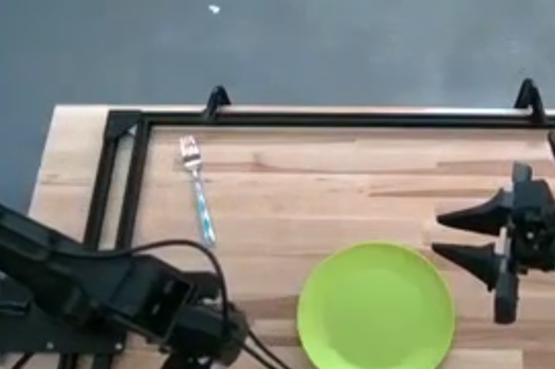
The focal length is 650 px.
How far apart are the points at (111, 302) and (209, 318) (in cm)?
10.5
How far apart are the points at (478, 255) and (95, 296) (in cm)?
40.3
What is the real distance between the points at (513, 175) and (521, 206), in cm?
9.3
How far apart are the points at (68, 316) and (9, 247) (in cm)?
25.1
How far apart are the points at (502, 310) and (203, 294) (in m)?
0.42
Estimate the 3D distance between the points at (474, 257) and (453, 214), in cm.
6.6
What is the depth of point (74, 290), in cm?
88.9
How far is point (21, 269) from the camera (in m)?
0.83
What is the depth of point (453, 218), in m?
0.73
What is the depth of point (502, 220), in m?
0.73
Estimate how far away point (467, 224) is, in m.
0.74
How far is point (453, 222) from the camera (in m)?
0.74
